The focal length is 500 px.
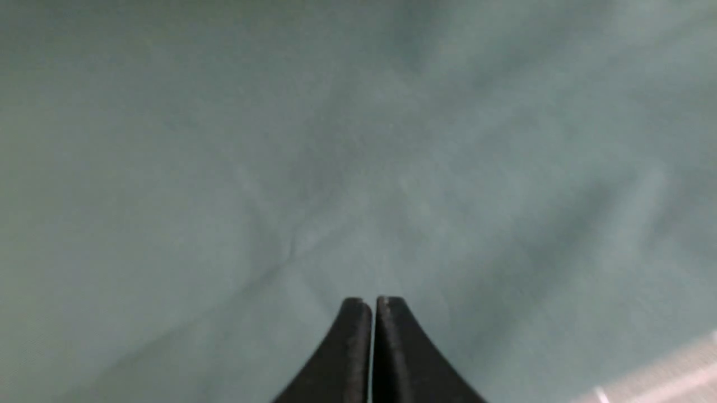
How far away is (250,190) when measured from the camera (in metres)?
0.172

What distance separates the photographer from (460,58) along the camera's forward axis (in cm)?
16.0

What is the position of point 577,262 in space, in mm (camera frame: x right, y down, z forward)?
(73, 18, 171)

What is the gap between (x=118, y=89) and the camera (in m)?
0.166

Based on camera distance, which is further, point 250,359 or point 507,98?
point 250,359

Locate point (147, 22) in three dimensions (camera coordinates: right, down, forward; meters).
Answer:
(-0.067, -0.059, 0.161)

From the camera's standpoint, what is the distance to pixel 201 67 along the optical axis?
0.531ft

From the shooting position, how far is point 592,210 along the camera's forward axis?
0.167 meters

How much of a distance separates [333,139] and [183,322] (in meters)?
0.087

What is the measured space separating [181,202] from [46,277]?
58 millimetres

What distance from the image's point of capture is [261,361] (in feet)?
0.615

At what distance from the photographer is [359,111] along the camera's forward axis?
16.3cm

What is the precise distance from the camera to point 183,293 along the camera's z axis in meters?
0.182

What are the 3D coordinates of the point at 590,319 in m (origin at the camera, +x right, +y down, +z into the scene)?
(0.079, 0.039, 0.176)

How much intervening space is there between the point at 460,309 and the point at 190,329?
0.320 ft

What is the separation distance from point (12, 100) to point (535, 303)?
0.189 meters

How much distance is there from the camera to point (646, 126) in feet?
0.540

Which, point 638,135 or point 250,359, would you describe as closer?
point 638,135

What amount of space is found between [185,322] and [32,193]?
0.225ft

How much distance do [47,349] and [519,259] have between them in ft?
0.572
